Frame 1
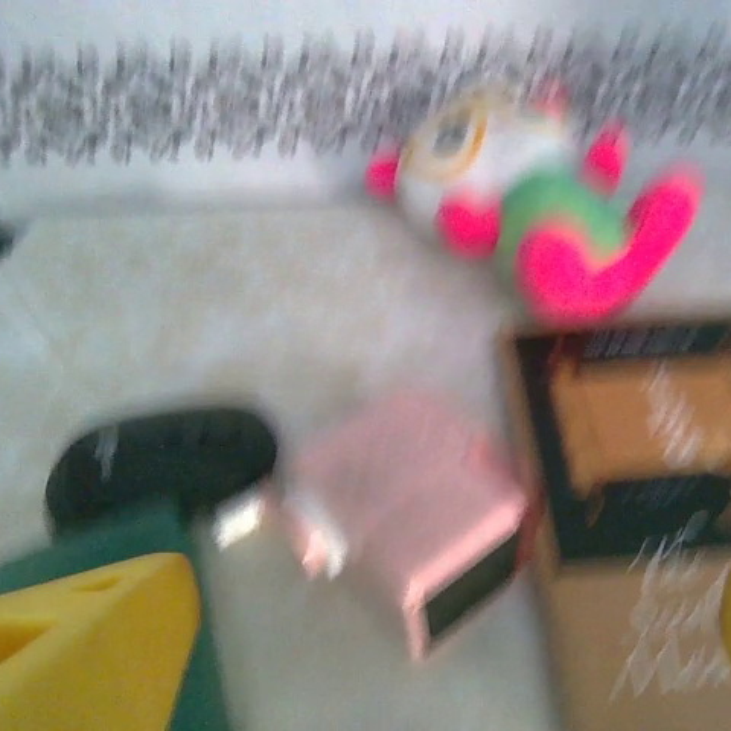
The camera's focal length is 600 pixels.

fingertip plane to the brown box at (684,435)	165 millimetres
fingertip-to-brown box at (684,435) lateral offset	right 104 millimetres
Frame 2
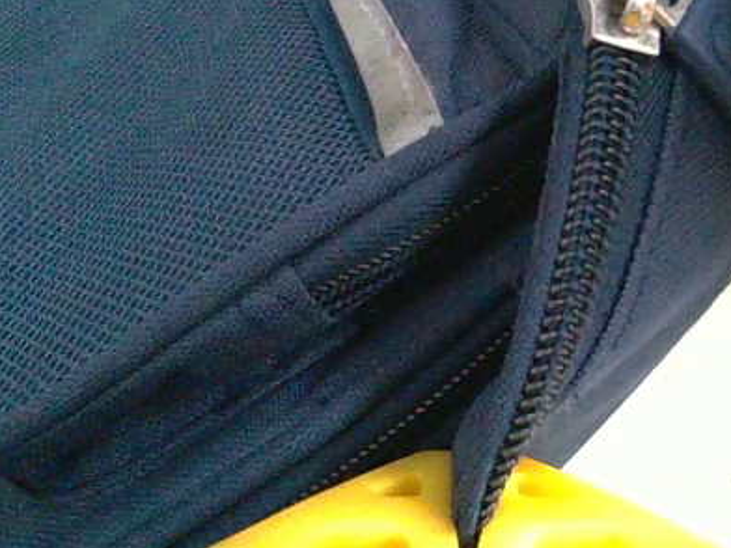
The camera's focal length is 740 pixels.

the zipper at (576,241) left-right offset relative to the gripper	right 13 millimetres
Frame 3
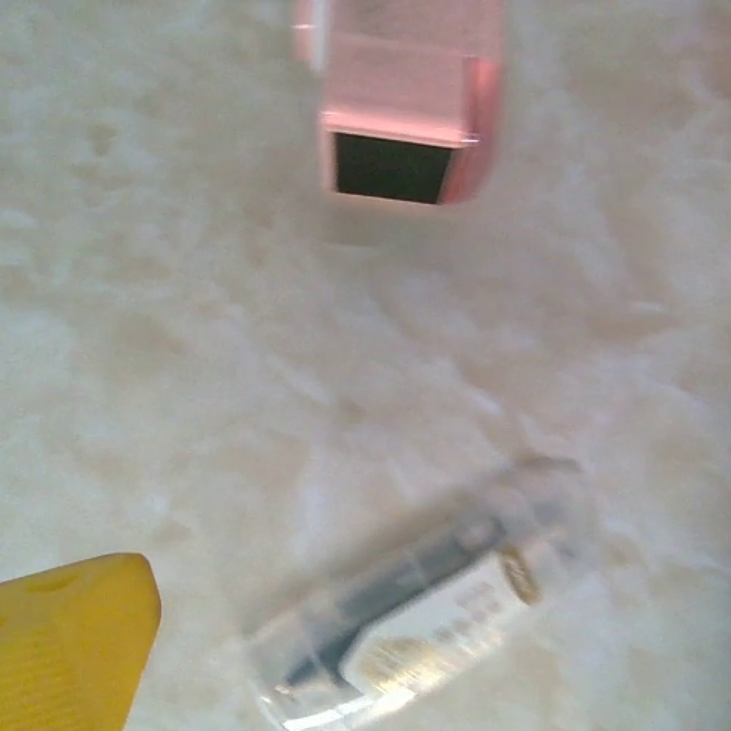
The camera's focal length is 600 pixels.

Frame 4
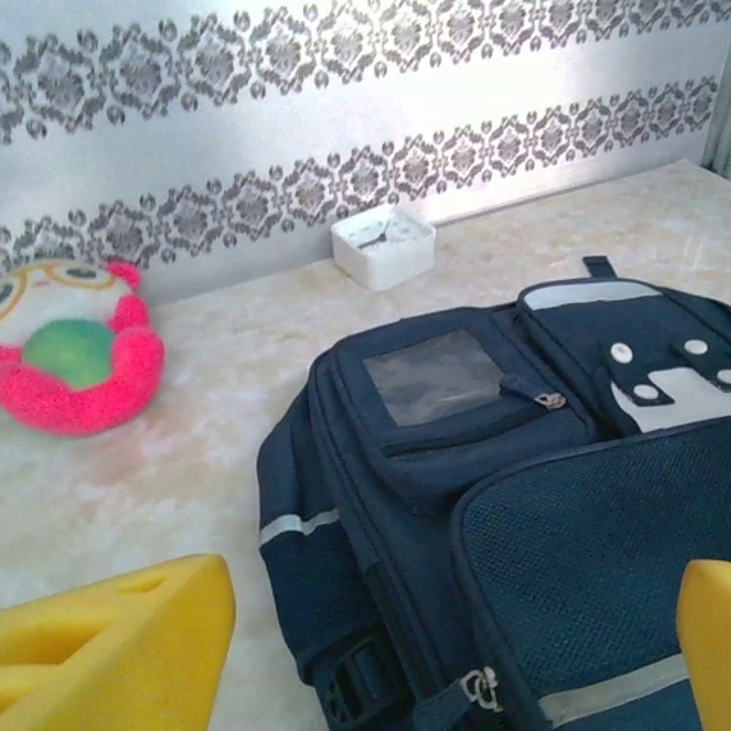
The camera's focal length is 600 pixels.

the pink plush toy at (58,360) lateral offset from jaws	left 289 millimetres
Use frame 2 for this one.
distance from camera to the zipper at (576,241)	85 millimetres
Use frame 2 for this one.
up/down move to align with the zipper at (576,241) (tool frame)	up 33 millimetres
